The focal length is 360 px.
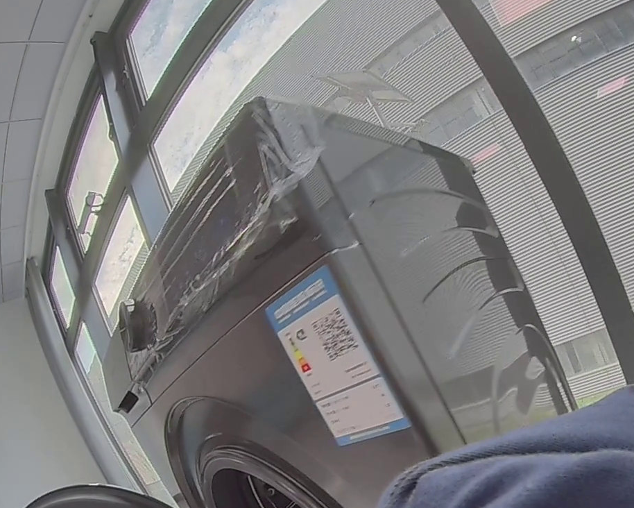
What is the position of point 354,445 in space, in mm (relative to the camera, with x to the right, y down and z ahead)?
(20, 127, 220)

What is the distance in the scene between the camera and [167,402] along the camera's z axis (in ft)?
1.365

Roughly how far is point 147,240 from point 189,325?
5.171 ft

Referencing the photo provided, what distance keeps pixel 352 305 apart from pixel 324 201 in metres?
0.067

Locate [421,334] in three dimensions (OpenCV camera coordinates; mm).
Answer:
(67, 51, 226)

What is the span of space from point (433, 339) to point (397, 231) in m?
0.085

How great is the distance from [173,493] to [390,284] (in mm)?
573

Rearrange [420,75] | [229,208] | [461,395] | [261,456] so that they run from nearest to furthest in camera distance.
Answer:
[461,395] < [229,208] < [261,456] < [420,75]

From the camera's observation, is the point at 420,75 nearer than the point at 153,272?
No

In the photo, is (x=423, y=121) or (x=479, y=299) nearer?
(x=479, y=299)

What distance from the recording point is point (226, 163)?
257mm

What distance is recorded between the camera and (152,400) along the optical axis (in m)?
0.448

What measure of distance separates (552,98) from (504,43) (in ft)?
0.655

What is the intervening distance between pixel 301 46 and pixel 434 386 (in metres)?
1.292

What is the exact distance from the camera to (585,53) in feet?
2.293

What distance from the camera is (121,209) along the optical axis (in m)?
2.218

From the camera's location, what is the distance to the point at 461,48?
2.839ft

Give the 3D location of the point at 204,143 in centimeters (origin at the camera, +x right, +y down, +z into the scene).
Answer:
(-48.8, -47.6, 161.4)

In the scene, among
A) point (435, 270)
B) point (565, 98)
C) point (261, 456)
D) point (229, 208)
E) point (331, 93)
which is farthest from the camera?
point (331, 93)

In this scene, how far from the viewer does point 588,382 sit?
704 mm

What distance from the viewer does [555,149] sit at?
0.641 meters

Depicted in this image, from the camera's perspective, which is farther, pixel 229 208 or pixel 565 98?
pixel 565 98

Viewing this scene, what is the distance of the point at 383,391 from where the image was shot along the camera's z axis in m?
0.199
